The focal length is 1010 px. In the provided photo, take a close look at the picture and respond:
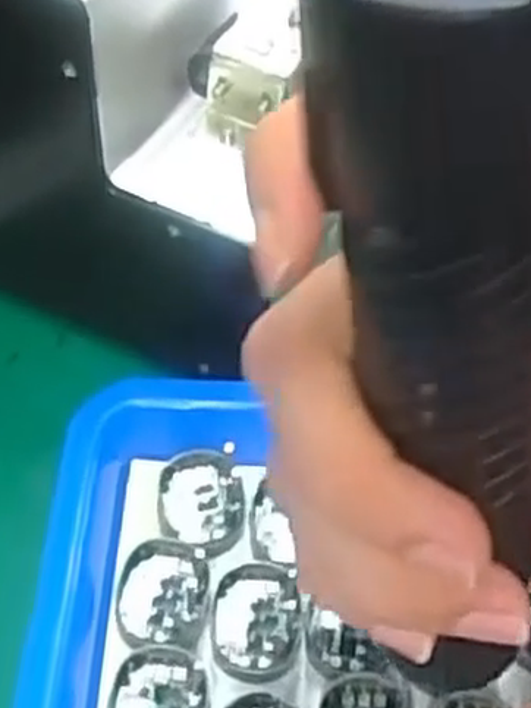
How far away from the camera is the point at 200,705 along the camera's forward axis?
27.4cm

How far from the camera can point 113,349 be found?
0.348m

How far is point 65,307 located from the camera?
355 millimetres

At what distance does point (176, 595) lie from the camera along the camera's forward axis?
0.290 meters

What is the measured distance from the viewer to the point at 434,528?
6.83 inches

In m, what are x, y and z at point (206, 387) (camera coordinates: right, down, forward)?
(-0.018, 0.009, 0.316)

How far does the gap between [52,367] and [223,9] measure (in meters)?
0.136

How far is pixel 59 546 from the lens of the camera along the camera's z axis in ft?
0.988

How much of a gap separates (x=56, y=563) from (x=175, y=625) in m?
0.040

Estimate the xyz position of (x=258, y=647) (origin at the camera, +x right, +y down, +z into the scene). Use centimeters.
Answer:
(-0.2, 7.6, 28.4)

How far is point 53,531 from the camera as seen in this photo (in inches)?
11.91

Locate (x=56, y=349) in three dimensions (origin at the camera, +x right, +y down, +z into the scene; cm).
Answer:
(-7.3, -0.2, 35.7)

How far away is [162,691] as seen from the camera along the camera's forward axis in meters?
0.275

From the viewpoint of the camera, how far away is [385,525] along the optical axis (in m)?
0.176
